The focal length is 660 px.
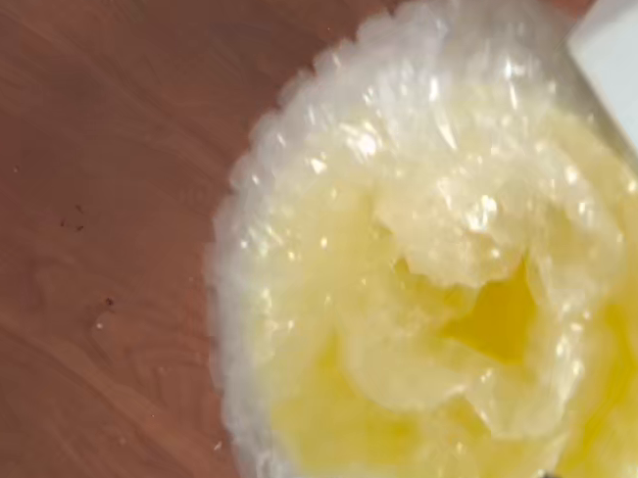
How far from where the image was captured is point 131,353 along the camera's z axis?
1.099 ft

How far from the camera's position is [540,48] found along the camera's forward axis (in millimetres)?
103

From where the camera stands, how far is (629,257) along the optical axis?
0.349ft

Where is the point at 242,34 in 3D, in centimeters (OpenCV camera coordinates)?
(-3.2, -8.4, 28.7)

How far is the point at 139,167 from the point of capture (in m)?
0.312

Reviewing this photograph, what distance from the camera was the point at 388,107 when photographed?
0.370ft

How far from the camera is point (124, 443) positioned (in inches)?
13.66

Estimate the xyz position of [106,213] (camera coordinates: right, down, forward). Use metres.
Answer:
(-0.091, -0.014, 0.321)

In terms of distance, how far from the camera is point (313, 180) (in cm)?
12.2

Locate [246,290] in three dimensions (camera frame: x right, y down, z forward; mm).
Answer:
(-12, 8, 129)

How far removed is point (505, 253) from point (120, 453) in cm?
27.4

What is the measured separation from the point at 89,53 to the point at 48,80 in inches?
0.87

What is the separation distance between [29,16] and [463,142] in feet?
0.844

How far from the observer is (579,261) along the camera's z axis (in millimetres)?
112

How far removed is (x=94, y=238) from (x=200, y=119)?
0.233 feet

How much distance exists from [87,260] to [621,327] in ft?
0.871

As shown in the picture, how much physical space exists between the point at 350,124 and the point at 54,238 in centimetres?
24.5

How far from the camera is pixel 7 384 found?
0.352m
